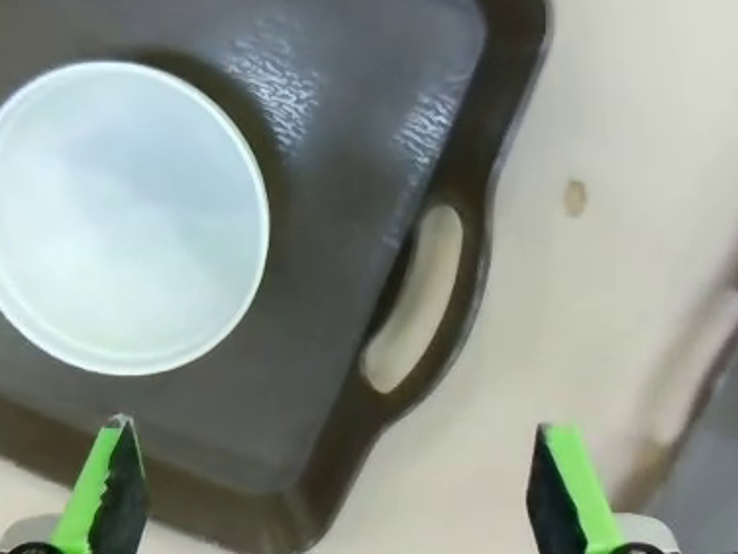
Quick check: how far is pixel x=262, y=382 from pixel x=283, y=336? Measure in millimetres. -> Just about 25 mm.
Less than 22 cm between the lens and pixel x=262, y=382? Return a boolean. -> False
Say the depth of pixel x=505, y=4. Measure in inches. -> The depth is 10.0 in.
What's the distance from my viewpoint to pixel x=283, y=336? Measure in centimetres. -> It's 30.6 cm away.
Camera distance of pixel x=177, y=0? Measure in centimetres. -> Its depth is about 26.3 cm.
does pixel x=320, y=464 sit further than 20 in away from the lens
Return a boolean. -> False
